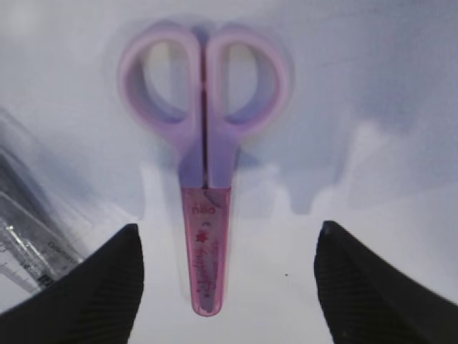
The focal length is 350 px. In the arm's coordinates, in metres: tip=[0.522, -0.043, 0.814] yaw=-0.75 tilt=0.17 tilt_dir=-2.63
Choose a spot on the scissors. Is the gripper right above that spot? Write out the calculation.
Scissors: at (205, 186)
Going straight down, the gripper lands at: (228, 208)
Gap right in the picture: about -0.008 m
Gap up in the picture: about 0.010 m
Picture right, in the arm's axes = (cos(yaw), sin(yaw)) = (cos(-0.75), sin(-0.75)) = (0.732, -0.682)
Picture up, in the arm's axes = (-sin(yaw), cos(yaw)) = (0.682, 0.732)
Move = gap right * picture right + gap up * picture up = -0.008 * (0.732, -0.682) + 0.010 * (0.682, 0.732) = (0.001, 0.013) m
Goal = tip + move = (0.522, -0.043) + (0.001, 0.013) = (0.523, -0.030) m
Distance to move = sqrt(0.001^2 + 0.013^2) = 0.013 m
Lined up (within 0.02 m)? 0.013 < 0.02, so yes
